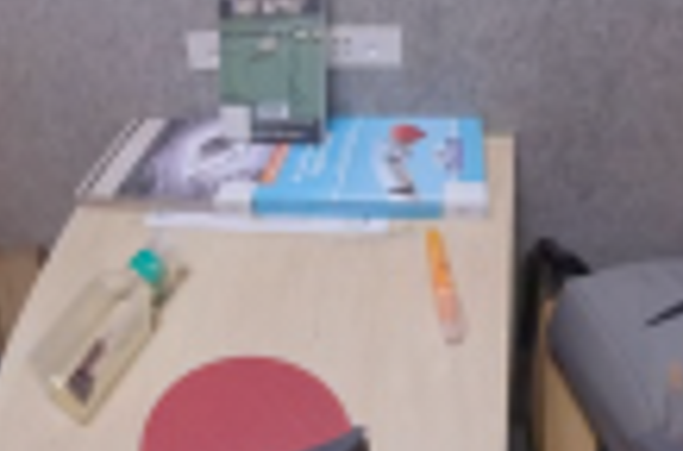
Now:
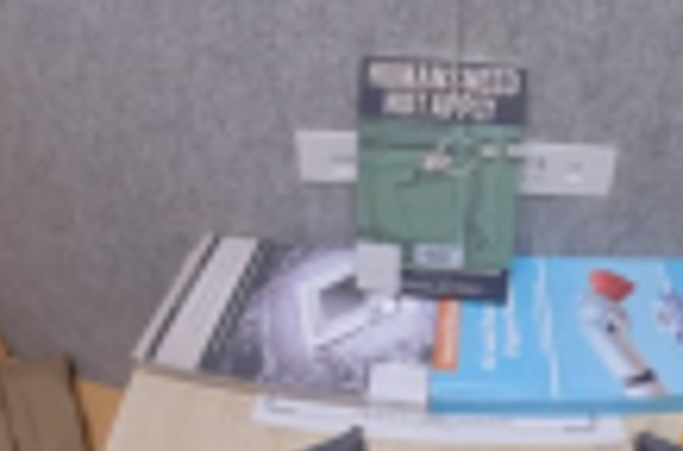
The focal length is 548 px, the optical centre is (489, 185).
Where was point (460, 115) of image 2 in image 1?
[281, 11]
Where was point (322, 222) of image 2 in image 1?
[209, 101]
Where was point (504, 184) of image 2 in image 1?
[313, 57]
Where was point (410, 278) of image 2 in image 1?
[257, 130]
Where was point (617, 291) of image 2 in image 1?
[410, 137]
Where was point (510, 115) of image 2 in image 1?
[313, 8]
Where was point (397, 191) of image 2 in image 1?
[245, 66]
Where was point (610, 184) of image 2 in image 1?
[401, 57]
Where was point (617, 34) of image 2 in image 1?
out of view
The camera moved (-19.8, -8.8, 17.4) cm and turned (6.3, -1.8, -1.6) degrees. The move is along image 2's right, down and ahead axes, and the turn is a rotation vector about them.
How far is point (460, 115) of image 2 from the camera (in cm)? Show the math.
Match in image 1: (281, 11)
Lens distortion: too large to triangulate
Depth by eye ~ 44.6 cm
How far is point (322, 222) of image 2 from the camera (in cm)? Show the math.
Match in image 1: (209, 101)
Lens distortion: too large to triangulate
Depth by eye ~ 52.8 cm
